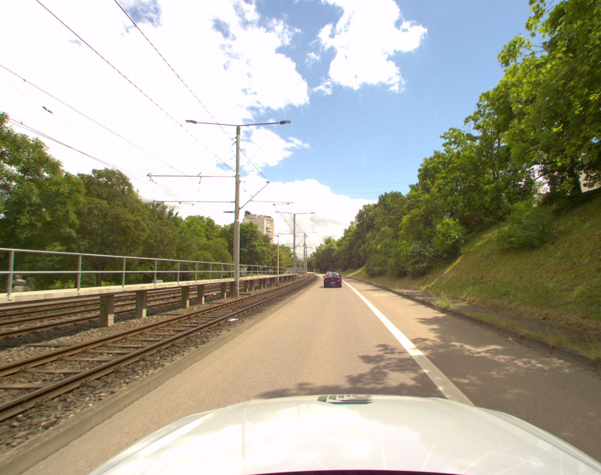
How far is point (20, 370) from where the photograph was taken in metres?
5.75

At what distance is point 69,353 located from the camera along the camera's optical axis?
6724mm

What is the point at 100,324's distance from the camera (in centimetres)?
1010

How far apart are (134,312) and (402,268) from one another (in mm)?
23157

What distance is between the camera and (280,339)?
7523mm

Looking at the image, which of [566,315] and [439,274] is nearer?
[566,315]

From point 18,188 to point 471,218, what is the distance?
117 feet

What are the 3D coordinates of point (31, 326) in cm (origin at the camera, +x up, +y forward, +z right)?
(-261, 1045, -770)

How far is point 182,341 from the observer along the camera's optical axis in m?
7.67

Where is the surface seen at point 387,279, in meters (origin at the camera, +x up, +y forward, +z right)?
(-4.74, 36.41, 10.03)

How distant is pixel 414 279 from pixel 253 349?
71.7 ft

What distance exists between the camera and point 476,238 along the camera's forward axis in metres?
27.5

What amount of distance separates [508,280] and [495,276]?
4.84 ft

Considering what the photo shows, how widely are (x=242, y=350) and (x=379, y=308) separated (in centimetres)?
777

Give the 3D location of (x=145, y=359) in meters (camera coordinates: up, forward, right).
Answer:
(-2.22, 6.28, -2.79)

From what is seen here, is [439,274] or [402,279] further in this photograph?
[402,279]

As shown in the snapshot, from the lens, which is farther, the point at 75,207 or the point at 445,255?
the point at 75,207

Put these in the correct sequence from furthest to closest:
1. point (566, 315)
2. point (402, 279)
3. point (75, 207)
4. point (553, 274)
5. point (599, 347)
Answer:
point (402, 279), point (75, 207), point (553, 274), point (566, 315), point (599, 347)

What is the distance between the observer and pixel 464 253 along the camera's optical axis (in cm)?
2187

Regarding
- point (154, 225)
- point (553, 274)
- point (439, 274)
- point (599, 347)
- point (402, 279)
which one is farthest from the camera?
point (154, 225)

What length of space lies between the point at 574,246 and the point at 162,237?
31824mm

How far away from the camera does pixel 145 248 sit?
123 feet

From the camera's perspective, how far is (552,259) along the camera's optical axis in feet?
36.2
